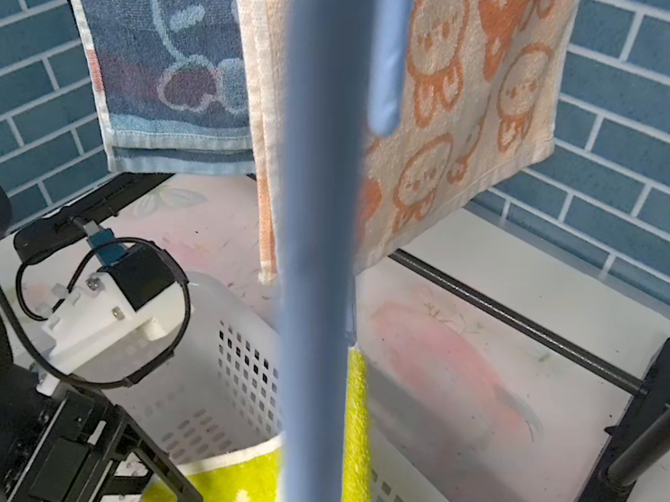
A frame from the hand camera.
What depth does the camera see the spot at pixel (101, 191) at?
60.2cm
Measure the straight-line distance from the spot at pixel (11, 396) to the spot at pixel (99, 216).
41.6cm
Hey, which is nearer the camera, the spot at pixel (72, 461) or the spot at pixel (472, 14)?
the spot at pixel (72, 461)
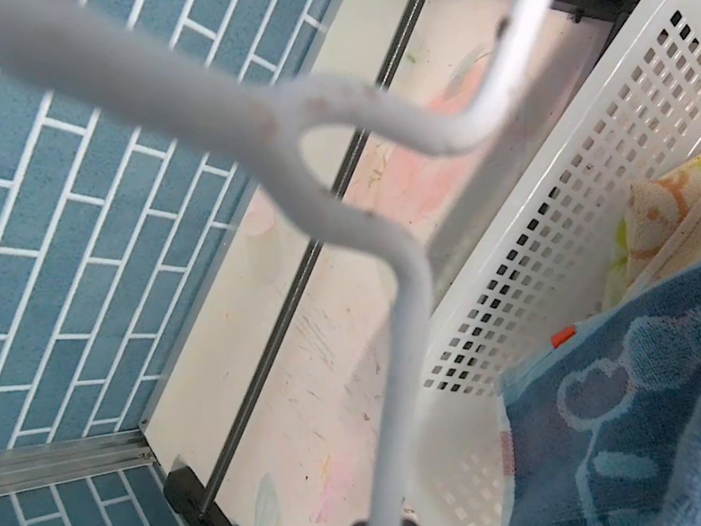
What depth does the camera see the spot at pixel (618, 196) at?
31.1cm
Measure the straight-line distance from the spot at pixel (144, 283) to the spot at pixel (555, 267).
43.2cm
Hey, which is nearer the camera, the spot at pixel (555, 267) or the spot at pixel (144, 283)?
the spot at pixel (555, 267)
